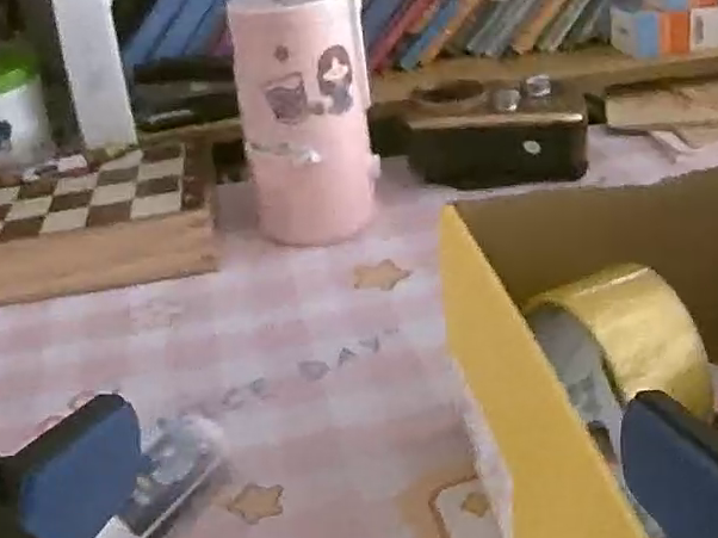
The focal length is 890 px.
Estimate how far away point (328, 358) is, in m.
0.479
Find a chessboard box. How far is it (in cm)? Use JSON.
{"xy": [22, 221], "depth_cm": 56.8}
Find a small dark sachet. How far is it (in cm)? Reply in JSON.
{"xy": [172, 484], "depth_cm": 35.6}
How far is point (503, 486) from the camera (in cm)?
32.7
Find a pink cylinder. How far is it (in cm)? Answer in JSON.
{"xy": [303, 112], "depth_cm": 56.1}
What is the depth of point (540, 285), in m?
0.391
